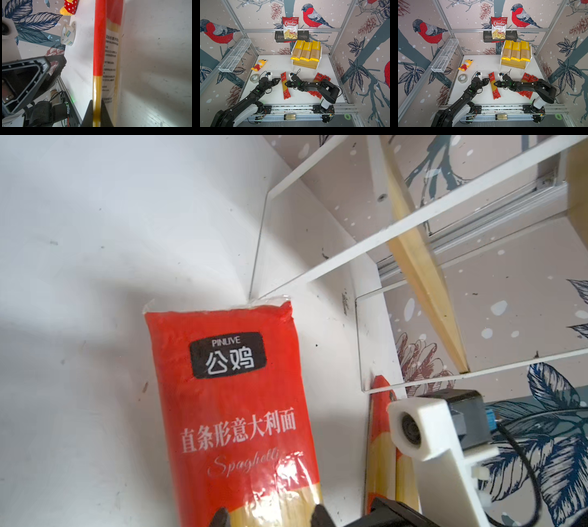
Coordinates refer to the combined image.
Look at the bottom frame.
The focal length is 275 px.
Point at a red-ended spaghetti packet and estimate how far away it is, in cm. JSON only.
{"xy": [235, 409], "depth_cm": 14.5}
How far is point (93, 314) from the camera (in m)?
0.184
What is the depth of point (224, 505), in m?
0.137
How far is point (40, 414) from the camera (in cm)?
15.0
